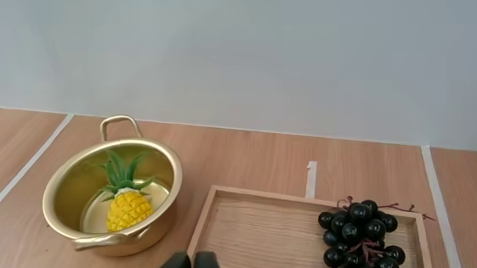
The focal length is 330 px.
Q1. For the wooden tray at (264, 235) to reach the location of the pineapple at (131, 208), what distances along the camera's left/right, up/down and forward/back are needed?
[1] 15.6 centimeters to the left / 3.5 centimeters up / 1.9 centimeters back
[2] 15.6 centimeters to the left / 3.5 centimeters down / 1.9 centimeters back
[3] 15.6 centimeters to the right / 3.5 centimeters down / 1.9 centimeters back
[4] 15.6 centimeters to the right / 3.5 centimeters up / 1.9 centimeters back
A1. [1] 15.6 centimeters to the left / 3.5 centimeters up / 1.9 centimeters back

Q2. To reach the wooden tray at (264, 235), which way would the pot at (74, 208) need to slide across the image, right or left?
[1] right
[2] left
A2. [1] right

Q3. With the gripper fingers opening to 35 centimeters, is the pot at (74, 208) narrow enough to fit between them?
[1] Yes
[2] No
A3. [1] Yes

